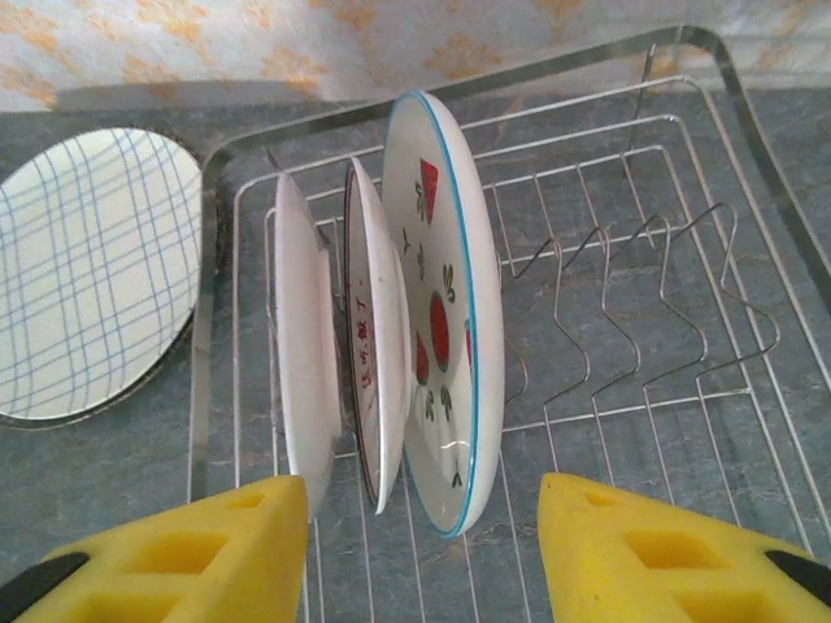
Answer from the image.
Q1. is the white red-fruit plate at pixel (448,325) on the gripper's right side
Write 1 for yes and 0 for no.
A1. 1

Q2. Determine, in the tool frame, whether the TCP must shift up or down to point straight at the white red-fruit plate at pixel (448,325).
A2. down

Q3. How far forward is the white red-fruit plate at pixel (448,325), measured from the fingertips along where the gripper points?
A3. 141 millimeters

